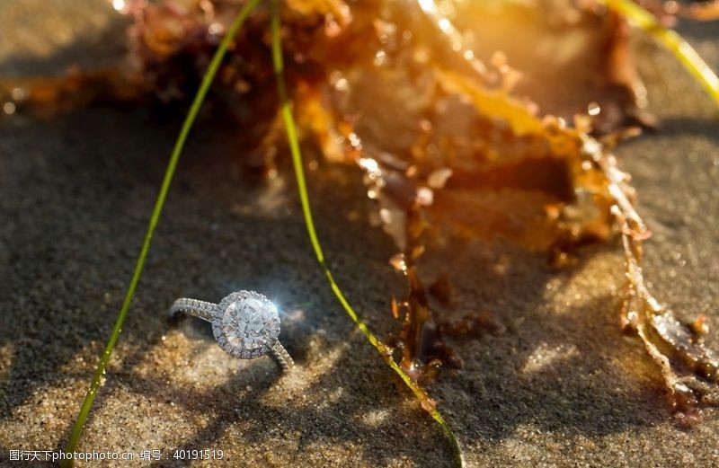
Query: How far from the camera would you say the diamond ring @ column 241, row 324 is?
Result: The diamond ring @ column 241, row 324 sits about 0.162 meters away.
